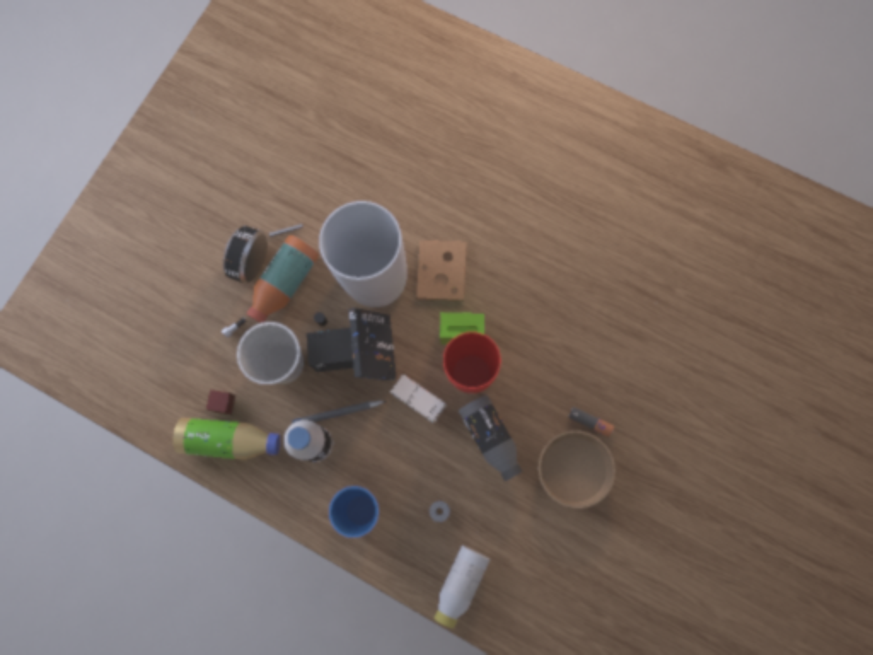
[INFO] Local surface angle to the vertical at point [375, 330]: 33 degrees
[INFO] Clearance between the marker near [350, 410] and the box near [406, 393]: 1.2 cm
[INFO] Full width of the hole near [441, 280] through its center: 2.2 cm
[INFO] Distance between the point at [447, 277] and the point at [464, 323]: 9.9 cm
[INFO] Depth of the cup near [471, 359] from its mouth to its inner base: 11.8 cm
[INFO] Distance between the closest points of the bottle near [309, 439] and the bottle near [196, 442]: 2.2 cm
